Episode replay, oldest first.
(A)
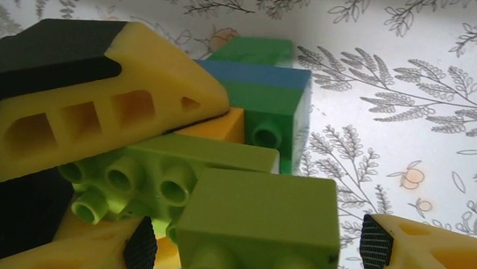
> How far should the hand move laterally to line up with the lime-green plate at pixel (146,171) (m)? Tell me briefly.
Something like 0.030 m to the left.
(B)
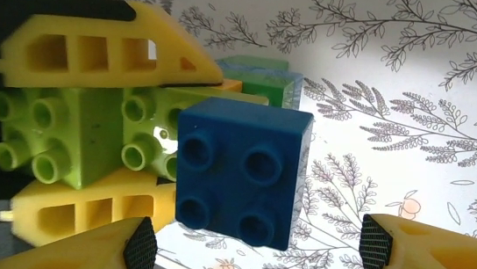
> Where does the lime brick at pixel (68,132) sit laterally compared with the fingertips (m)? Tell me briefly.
0.056 m to the left or so.
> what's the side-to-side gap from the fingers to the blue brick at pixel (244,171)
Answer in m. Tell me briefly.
Roughly 0.004 m to the left.
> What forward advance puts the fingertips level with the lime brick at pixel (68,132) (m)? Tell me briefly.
The lime brick at pixel (68,132): 0.019 m.
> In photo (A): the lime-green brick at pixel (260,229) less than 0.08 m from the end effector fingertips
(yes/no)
yes
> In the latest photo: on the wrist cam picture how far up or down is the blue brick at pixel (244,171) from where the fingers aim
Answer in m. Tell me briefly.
A correction of 0.023 m up.
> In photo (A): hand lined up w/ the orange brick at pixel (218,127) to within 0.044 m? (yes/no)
yes
